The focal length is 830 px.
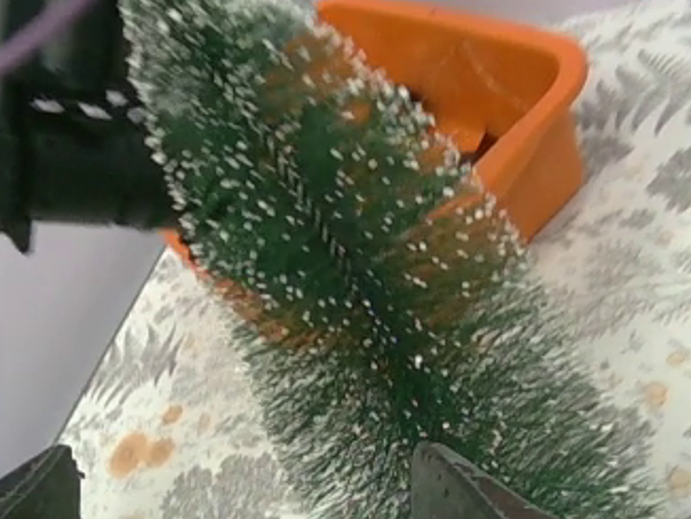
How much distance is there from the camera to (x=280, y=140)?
249mm

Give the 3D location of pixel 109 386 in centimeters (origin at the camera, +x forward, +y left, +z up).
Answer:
(81.0, 23.8, -12.8)

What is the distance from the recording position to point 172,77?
9.79 inches

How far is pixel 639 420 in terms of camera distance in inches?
19.47

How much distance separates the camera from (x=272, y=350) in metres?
0.265

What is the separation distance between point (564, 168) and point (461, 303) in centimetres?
36.8

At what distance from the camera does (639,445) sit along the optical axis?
484 millimetres

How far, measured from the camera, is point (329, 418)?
0.888ft

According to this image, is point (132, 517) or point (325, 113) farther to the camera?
point (132, 517)

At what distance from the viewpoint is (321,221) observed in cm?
25.4

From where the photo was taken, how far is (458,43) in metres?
0.669

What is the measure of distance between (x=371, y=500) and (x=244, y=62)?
0.485 feet

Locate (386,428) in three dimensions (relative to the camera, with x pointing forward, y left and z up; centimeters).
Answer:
(27.4, -1.3, -5.6)

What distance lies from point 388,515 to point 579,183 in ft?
1.344

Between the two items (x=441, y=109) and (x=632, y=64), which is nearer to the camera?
(x=632, y=64)

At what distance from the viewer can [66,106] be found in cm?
38.6

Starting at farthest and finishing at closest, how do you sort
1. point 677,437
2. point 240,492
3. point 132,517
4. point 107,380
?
point 107,380 → point 132,517 → point 240,492 → point 677,437

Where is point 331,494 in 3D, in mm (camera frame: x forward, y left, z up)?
(278, 5, -80)

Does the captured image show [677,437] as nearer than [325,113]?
No

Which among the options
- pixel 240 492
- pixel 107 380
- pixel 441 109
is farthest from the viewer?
pixel 107 380

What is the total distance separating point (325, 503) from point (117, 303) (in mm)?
732

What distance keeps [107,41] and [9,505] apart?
0.315m

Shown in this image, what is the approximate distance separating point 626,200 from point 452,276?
15.27 inches
